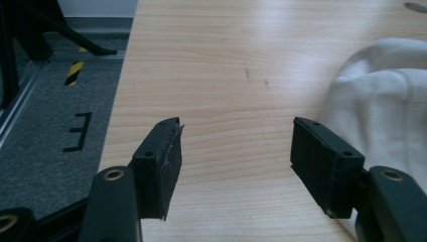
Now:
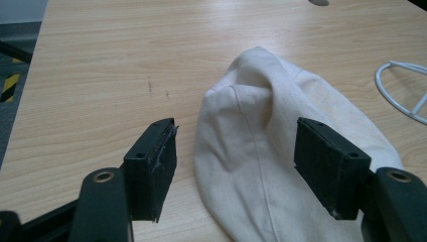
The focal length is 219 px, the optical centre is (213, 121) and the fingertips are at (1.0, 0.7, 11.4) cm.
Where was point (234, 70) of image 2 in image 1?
[362, 59]
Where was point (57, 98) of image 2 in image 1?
[155, 72]
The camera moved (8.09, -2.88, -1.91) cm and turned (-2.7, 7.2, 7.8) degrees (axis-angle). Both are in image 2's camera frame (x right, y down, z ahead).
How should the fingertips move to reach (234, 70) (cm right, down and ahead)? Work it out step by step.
Same point in image 1: (362, 59)
Lens distortion: small
Corrected for the turn = (362, 59) rotated by (2.7, -7.2, -7.8) degrees = (317, 36)
Disparity in x = 317 - 234 = 83 px
Pixels from centre = 317 - 213 = 104 px
Depth = (focal length * move right - pixels from centre * move ahead) / disparity = (219 * 8.09 - 104 * (-1.91)) / 83 = (1771.71 - (-198.64)) / 83 = 1970.35 / 83 = 23.7 cm
Right of the camera = (x - centre x) * depth / focal length = (234 - 213) * 23.7 / 219 = 2.3 cm
Down from the camera = (y - centre y) * depth / focal length = (70 - 121) * 23.7 / 219 = -5.5 cm
From the fingertips = (right, down, depth) - fingertips = (2.3, -5.5, 23.7) - (1.0, 0.7, 11.4) = (1.3, -6.2, 12.3) cm
Between the fingers? no
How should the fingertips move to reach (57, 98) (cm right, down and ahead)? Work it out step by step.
Same point in image 1: (155, 72)
Lens distortion: small
Corrected for the turn = (155, 72) rotated by (2.7, -7.2, -7.8) degrees = (116, 69)
Disparity in x = 116 - 57 = 59 px
Pixels from centre = 116 - 213 = -97 px
Depth = (focal length * move right - pixels from centre * move ahead) / disparity = (219 * 8.09 - (-97) * (-1.91)) / 59 = (1771.71 - 185.27) / 59 = 1586.44 / 59 = 26.9 cm
Right of the camera: about -19.4 cm
Down from the camera: about -2.8 cm
From the fingertips = (right, down, depth) - fingertips = (-19.4, -2.8, 26.9) - (1.0, 0.7, 11.4) = (-20.4, -3.5, 15.5) cm
Between the fingers? no
